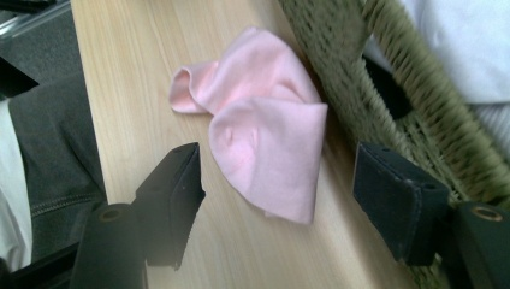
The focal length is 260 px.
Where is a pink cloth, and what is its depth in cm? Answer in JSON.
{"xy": [251, 88], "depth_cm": 21.0}
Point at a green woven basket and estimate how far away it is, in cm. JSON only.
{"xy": [438, 136], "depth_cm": 9.9}
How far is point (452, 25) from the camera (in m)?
0.164
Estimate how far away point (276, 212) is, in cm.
18.3
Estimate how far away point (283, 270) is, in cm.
19.3
